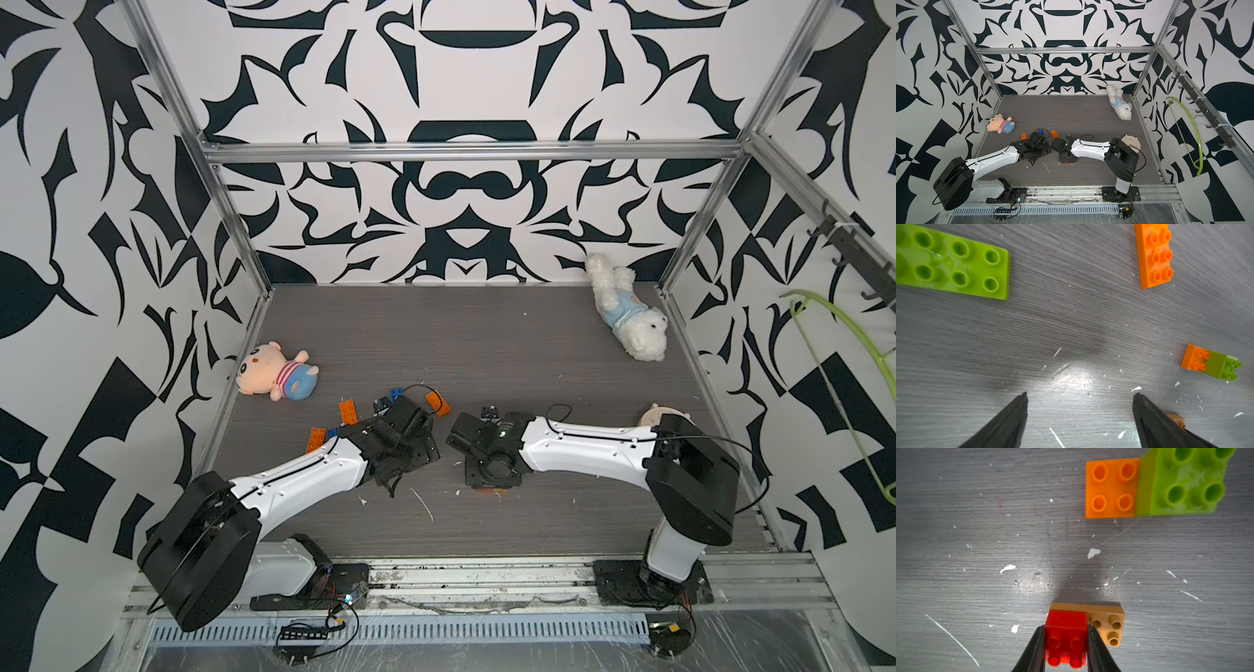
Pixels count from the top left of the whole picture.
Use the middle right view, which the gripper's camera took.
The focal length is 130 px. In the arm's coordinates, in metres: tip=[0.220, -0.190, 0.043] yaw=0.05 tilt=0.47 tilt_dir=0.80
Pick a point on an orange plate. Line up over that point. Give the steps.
Orange plate: at (1153, 255)
Spot straight below the gripper: (1067, 382)
Offset right in the image ≈ 0.080 m
Offset up in the image ≈ 0.112 m
Image right, in the arm's axes = (cos(yaw), sin(yaw)) = (cos(0.05), sin(0.05)) = (0.999, 0.050)
Image up, in the arm's axes = (-sin(yaw), cos(yaw)) = (-0.050, 0.999)
Move = offset right × image right + offset up × image up = 0.080 × (0.999, 0.050) + 0.112 × (-0.050, 0.999) = (0.074, 0.116) m
Target = tip + move = (0.220, -0.190) + (0.074, 0.116) = (0.294, -0.074) m
Distance to move = √(0.074² + 0.116²) = 0.138 m
Lined up before the move (within 0.02 m)? 0.138 ≥ 0.02, so no
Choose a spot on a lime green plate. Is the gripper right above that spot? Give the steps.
Lime green plate: at (954, 262)
Spot straight below the gripper: (1067, 382)
Offset right in the image ≈ -0.073 m
Offset up in the image ≈ 0.092 m
Image right, in the arm's axes = (cos(yaw), sin(yaw)) = (cos(0.05), sin(0.05)) = (0.999, 0.050)
Image up, in the arm's axes = (-sin(yaw), cos(yaw)) = (-0.050, 0.999)
Move = offset right × image right + offset up × image up = -0.073 × (0.999, 0.050) + 0.092 × (-0.050, 0.999) = (-0.078, 0.088) m
Target = tip + move = (0.220, -0.190) + (-0.078, 0.088) = (0.142, -0.102) m
Distance to move = √((-0.078)² + 0.088²) = 0.118 m
Lined up (within 0.02 m)? 0.118 ≥ 0.02, so no
